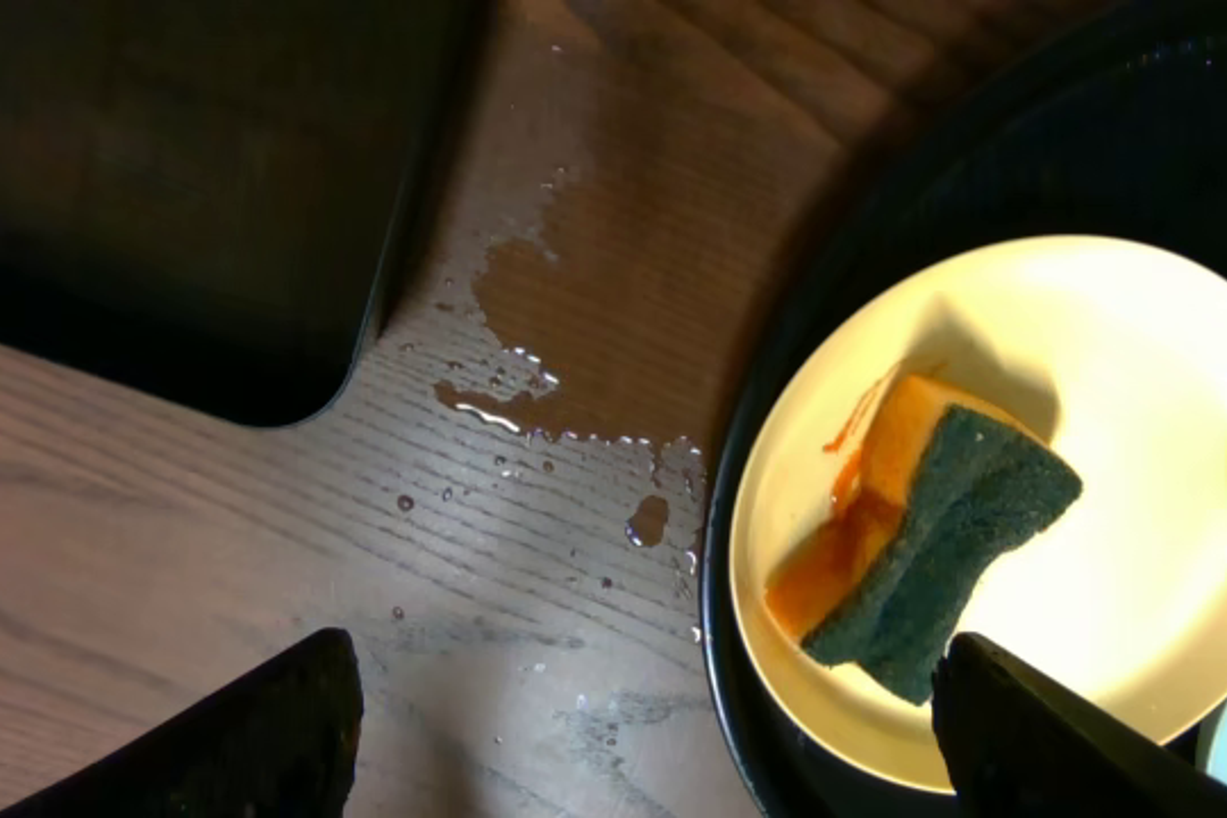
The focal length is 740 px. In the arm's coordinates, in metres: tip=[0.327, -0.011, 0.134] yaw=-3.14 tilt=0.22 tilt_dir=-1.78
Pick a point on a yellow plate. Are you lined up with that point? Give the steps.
Yellow plate: pixel (1089, 330)
Where the gripper would land: (625, 410)
Gap right in the image ≈ 0.141 m
Gap up in the image ≈ 0.029 m
Image right, in the arm's axes = (cos(yaw), sin(yaw)) = (cos(-3.14), sin(-3.14)) = (-1.000, -0.002)
Image up, in the arm's axes = (-sin(yaw), cos(yaw)) = (0.002, -1.000)
Move = gap right × image right + gap up × image up = 0.141 × (-1.000, -0.002) + 0.029 × (0.002, -1.000) = (-0.141, -0.029) m
New position = tip + move = (0.327, -0.011) + (-0.141, -0.029) = (0.186, -0.040) m
Length of the move = √((-0.141)² + (-0.029)²) = 0.144 m
Lined up (within 0.02 m)? 0.144 ≥ 0.02, so no
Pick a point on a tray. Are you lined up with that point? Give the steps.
Tray: pixel (1139, 137)
Where the gripper would land: (625, 410)
Gap right in the image ≈ 0.148 m
Gap up in the image ≈ 0.085 m
Image right, in the arm's axes = (cos(yaw), sin(yaw)) = (cos(-3.14), sin(-3.14)) = (-1.000, -0.002)
Image up, in the arm's axes = (-sin(yaw), cos(yaw)) = (0.002, -1.000)
Move = gap right × image right + gap up × image up = 0.148 × (-1.000, -0.002) + 0.085 × (0.002, -1.000) = (-0.148, -0.085) m
New position = tip + move = (0.327, -0.011) + (-0.148, -0.085) = (0.179, -0.096) m
Length of the move = √((-0.148)² + (-0.085)²) = 0.171 m
Lined up (within 0.02 m)? 0.171 ≥ 0.02, so no
